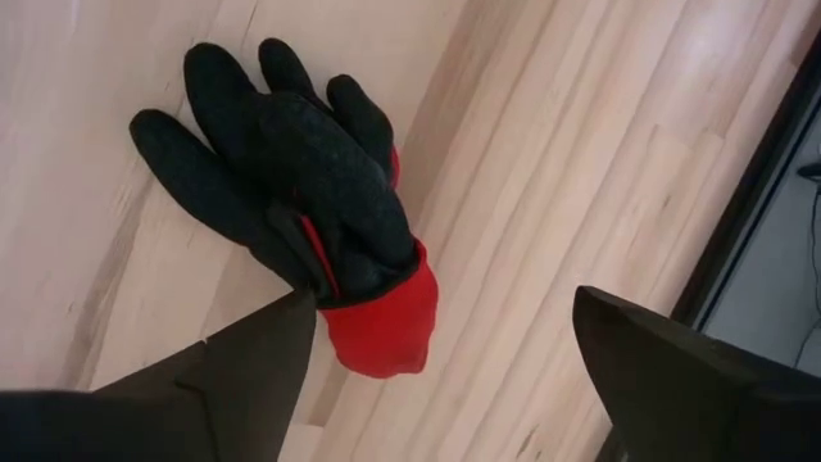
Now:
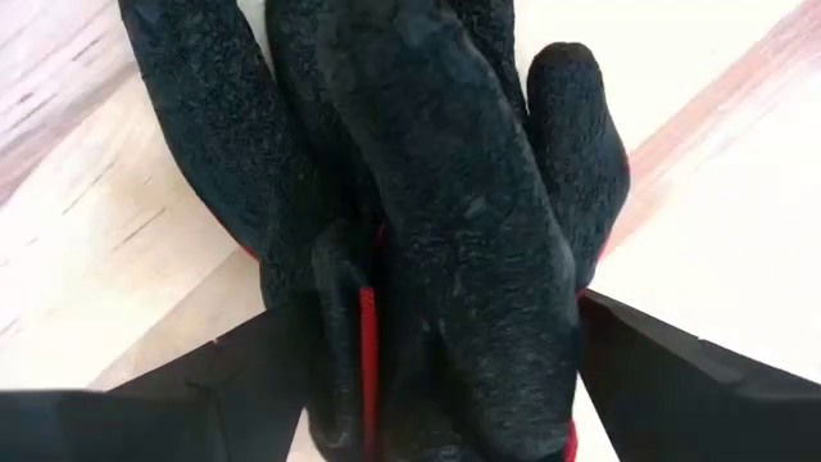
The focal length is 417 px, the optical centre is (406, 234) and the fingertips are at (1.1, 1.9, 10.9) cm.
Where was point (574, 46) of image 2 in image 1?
[341, 77]
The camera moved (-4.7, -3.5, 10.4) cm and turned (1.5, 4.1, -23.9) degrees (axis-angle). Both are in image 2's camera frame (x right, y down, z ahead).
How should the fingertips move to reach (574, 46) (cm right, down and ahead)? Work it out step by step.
Match in image 1: (341, 77)
Lens distortion: small
Corrected for the turn = (341, 77) rotated by (-1.5, -4.1, 23.9) degrees = (379, 69)
Parallax in x = 379 - 574 = -195 px
Pixels from centre = 379 - 406 = -27 px
Depth = (focal length · move right - pixels from centre · move ahead) / parallax = (417 · (-4.7) - (-27) · 10.4) / (-195) = (-1959.9 - (-280.8)) / (-195) = -1679.1 / (-195) = 8.6 cm
Right of the camera = (x - centre x) · depth / focal length = (574 - 406) · 8.6 / 417 = 3.5 cm
Down from the camera = (y - centre y) · depth / focal length = (46 - 234) · 8.6 / 417 = -3.9 cm
Offset = (right, down, depth) - fingertips = (3.5, -3.9, 8.6) - (1.1, 1.9, 10.9) = (2.4, -5.8, -2.3) cm
Would closing now pinch that exact spot? no
